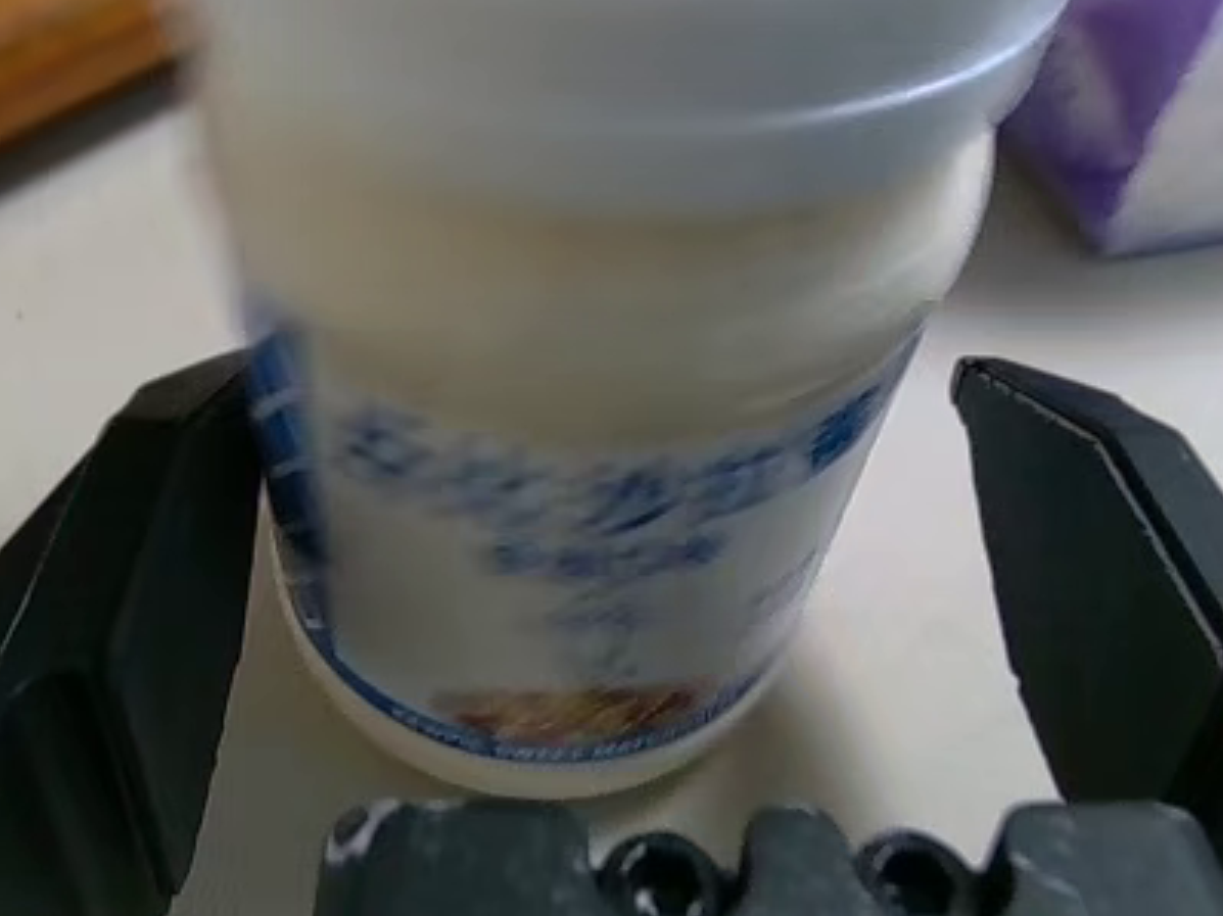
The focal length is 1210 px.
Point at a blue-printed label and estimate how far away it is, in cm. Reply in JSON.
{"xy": [528, 605], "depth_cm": 8.8}
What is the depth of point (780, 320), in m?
0.07
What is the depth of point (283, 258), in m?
0.07
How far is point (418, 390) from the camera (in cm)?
7.4
